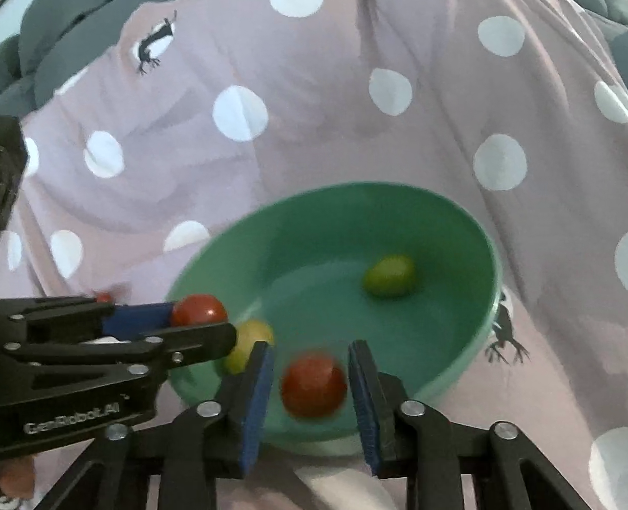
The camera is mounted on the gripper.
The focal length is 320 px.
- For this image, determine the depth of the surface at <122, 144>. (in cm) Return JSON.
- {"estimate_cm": 34.4}
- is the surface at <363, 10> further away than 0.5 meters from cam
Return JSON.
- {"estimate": false}
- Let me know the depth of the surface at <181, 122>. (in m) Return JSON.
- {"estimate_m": 0.344}
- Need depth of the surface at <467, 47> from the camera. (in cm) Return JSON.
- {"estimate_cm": 30.4}
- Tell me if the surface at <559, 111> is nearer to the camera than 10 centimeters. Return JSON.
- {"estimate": false}
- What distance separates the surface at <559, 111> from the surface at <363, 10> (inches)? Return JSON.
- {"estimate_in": 11.2}
